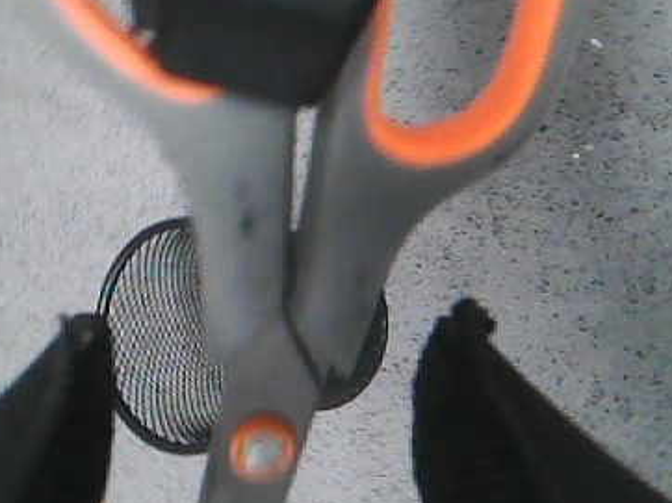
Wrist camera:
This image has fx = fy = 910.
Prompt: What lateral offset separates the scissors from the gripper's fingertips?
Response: Right: 0.4 centimetres

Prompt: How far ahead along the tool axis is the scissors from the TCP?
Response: 1.3 centimetres

